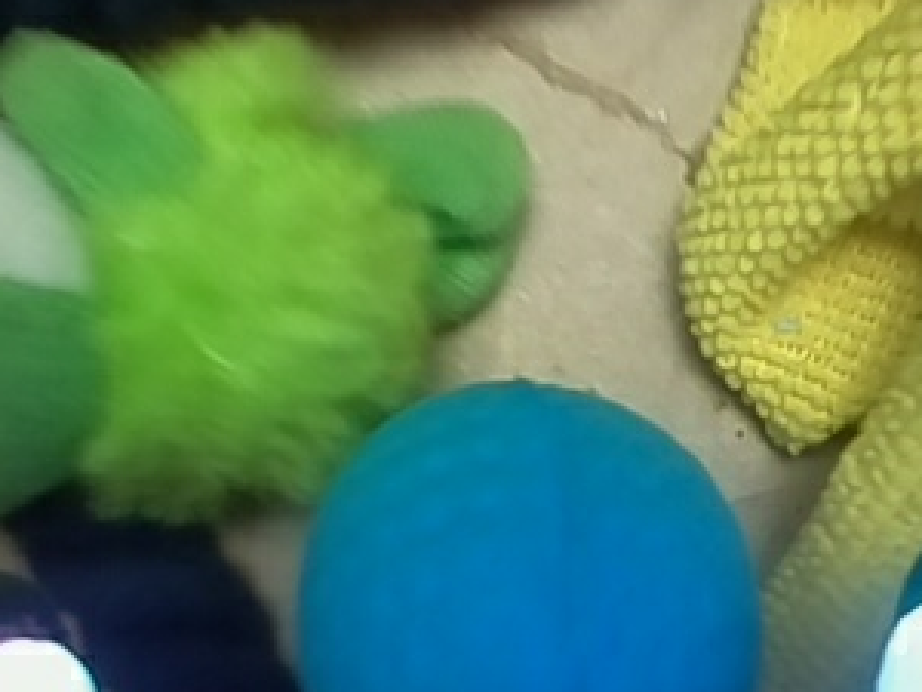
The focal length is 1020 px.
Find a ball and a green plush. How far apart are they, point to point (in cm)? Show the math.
Ball: pixel (527, 601), depth ~ 7.1 cm
Green plush: pixel (164, 278), depth ~ 8.7 cm
Gap in the image plane ~ 3.7 cm
Depth gap = 8.7 - 7.1 = 1.6 cm
Total distance = sqrt(gap in the image plane**2 + depth gap**2) = sqrt(3.7**2 + 1.6**2) = 4.0 cm
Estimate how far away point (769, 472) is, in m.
0.107
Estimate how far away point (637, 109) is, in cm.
11.3
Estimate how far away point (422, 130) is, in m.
0.105
